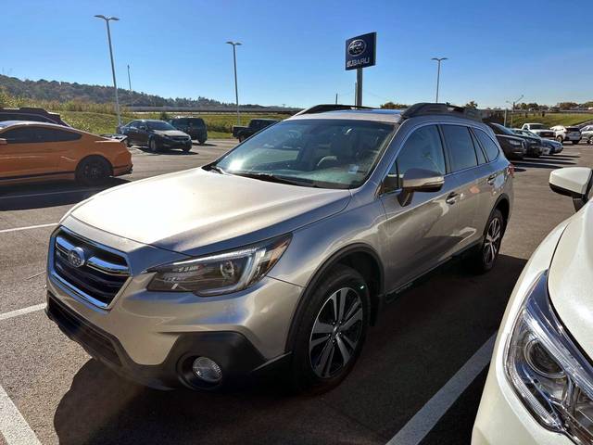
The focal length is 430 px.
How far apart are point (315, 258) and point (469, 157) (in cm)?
262

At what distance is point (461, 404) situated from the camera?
104 inches

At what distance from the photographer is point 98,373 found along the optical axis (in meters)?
2.89

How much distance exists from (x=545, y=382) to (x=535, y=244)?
5.57m

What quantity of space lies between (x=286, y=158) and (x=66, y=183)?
8.75 meters

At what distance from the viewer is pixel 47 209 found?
749 cm

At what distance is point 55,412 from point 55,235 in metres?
1.05

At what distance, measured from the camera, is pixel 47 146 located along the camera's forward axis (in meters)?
9.20

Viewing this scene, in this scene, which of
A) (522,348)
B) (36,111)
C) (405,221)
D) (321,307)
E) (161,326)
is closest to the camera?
(522,348)

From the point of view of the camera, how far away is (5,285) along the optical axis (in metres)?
4.20

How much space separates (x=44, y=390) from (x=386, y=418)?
2.10 m

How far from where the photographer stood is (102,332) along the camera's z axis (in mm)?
2213

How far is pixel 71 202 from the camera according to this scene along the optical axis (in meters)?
8.12

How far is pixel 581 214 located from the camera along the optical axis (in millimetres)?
2139

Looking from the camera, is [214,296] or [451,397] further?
[451,397]

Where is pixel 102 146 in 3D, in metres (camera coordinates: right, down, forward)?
(-4.52, -1.78, 10.06)

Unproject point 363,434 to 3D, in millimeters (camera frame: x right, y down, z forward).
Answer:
(370, 1165, 2379)

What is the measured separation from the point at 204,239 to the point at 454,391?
1.88 meters

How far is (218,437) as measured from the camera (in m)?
2.32

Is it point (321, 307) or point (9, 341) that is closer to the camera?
point (321, 307)

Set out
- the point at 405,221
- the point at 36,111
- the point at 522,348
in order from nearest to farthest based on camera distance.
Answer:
the point at 522,348 → the point at 405,221 → the point at 36,111

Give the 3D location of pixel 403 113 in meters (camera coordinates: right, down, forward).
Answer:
(0.87, -0.89, 3.52)
